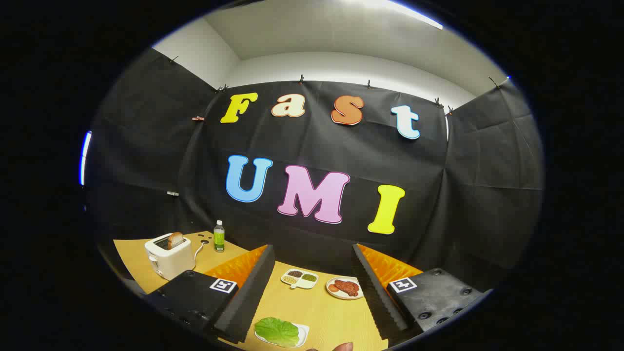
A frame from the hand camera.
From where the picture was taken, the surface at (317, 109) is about 34.2 in away.
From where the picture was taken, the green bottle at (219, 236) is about 26.5 in away.
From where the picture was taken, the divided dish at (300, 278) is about 23.1 in away.
